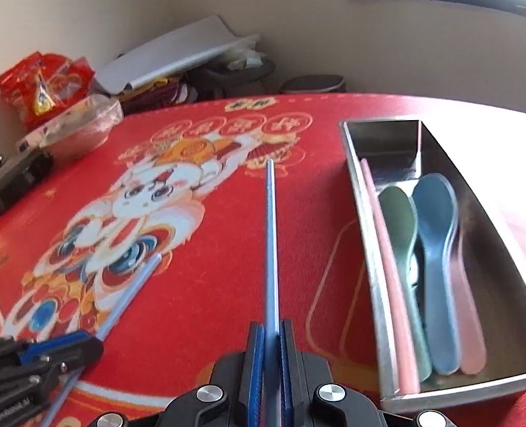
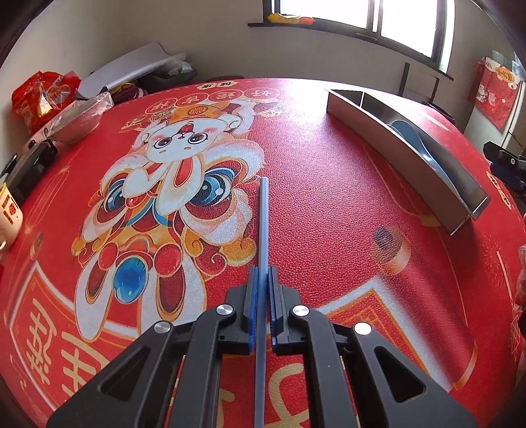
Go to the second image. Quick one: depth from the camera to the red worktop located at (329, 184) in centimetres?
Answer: The depth is 18.5 cm.
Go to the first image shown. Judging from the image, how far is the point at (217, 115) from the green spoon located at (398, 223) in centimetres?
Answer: That's roughly 42.6 cm.
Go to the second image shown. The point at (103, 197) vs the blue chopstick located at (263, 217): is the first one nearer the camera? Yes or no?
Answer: no
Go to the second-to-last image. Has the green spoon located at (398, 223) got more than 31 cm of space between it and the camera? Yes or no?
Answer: no
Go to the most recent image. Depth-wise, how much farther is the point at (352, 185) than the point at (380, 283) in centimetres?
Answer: Just about 6.1 cm.
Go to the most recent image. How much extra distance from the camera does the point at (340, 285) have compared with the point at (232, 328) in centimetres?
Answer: Looks like 5.2 cm.
